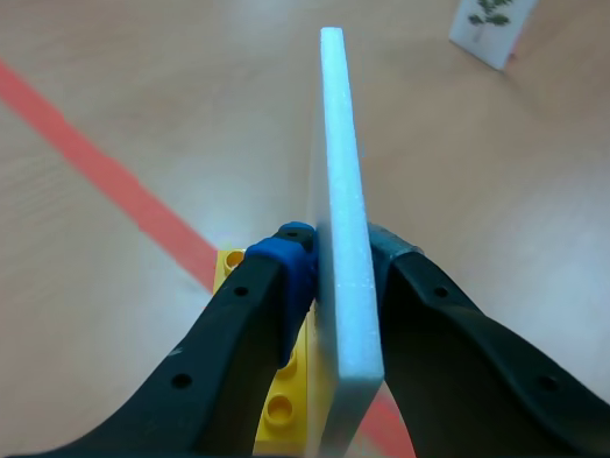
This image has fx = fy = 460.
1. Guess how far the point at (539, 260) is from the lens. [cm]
26 cm
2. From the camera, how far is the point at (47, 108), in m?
0.29 m
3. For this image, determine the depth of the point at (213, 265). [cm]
23 cm
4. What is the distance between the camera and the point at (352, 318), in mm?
80 mm
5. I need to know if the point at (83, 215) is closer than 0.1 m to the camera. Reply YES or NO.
NO
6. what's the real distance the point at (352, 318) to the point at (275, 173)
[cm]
20 cm
